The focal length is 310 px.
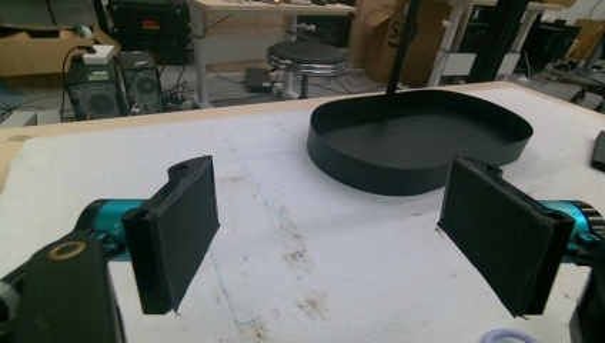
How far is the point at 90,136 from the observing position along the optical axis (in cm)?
31.7

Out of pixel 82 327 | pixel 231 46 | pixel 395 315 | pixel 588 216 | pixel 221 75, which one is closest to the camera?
pixel 82 327

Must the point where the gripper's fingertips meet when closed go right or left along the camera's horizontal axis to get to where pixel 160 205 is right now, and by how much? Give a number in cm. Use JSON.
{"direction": "left", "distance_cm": 4.3}

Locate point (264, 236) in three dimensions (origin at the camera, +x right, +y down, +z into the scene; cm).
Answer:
(-2.8, 4.7, 22.7)

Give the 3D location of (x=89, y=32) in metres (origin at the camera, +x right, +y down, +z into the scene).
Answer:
(-1.391, -0.908, 2.000)

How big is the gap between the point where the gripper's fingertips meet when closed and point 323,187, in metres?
0.170

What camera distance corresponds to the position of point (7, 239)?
0.667 feet

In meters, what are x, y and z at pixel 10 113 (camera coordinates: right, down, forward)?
(-1.485, -0.295, 1.565)

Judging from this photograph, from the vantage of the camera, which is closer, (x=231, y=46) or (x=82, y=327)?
(x=82, y=327)

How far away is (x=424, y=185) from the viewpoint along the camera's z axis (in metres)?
0.283

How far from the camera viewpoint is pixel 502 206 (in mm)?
78

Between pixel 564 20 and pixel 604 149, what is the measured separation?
14.332 ft

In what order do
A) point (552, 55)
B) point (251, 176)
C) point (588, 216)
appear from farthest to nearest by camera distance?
1. point (552, 55)
2. point (251, 176)
3. point (588, 216)

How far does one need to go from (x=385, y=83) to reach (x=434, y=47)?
0.451 meters

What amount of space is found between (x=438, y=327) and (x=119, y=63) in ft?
5.424

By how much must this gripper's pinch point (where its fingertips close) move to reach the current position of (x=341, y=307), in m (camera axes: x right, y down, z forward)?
(0.014, 0.074, 0.072)

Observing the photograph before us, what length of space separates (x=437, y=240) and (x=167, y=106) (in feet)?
6.065

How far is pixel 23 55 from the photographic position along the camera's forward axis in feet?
5.918

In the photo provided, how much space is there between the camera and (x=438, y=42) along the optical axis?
228.6 cm

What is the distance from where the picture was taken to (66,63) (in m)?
1.340

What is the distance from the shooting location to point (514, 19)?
47.49 inches

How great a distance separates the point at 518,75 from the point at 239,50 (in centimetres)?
297.1

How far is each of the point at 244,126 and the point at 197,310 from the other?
23.4 centimetres

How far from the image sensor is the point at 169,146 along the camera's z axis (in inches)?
12.44

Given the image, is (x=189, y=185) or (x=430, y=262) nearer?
(x=189, y=185)

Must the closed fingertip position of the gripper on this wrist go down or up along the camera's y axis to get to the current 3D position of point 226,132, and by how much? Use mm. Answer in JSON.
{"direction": "up", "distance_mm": 52}

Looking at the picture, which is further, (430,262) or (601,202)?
(601,202)
